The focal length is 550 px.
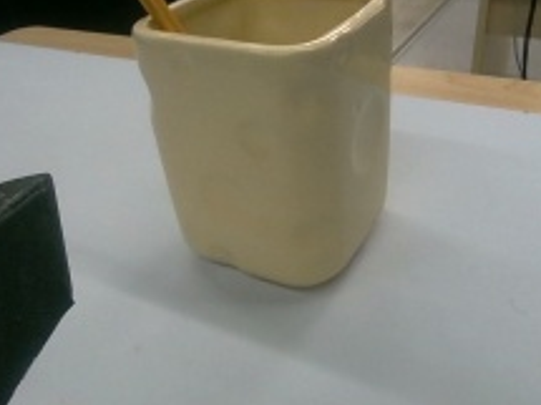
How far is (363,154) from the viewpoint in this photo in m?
0.225

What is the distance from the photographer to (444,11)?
2.727 m

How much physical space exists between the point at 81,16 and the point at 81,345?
1450 millimetres

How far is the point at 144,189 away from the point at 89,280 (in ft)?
0.248

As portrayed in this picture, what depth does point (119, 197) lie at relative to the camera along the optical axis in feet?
1.041

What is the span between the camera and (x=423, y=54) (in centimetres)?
229.4

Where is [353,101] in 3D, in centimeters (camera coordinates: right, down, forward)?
(3.1, -3.8, 20.3)

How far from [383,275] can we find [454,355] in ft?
0.168

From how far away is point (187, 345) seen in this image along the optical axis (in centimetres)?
22.2

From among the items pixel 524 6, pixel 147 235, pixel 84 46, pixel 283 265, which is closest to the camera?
pixel 283 265

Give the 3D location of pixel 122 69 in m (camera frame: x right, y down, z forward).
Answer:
(-0.130, -0.117, 0.487)

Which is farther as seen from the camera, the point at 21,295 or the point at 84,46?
the point at 84,46

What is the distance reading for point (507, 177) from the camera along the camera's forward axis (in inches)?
11.64

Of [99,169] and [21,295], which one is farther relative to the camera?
[99,169]

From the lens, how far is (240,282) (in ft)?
0.813

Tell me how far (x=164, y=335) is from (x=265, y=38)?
0.474 ft

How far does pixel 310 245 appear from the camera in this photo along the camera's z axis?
22.3 cm

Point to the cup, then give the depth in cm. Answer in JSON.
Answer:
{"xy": [275, 157], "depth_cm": 19.9}
